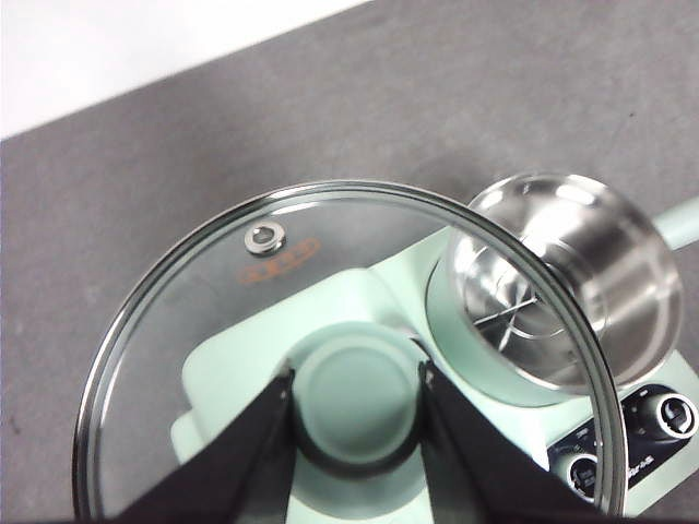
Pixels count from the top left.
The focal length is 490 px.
- Judging from the image, how far is pixel [2, 150] from pixel [384, 285], in millimetres? A rough figure will do. Leave out the unit.
= 416
- What's the camera depth reading for pixel [627, 360], in millimetres? A rough figure will do. Leave out the unit.
= 331
- I'd like the distance from the camera to pixel [511, 407]. (Unit: millimetres) A rough figure will do. Leave out the unit.
= 378
